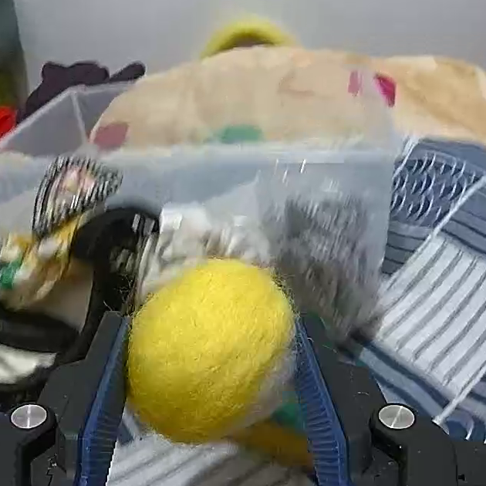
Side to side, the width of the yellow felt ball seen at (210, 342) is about 3.8 cm.
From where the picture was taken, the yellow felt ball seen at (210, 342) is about 10.5 cm away.
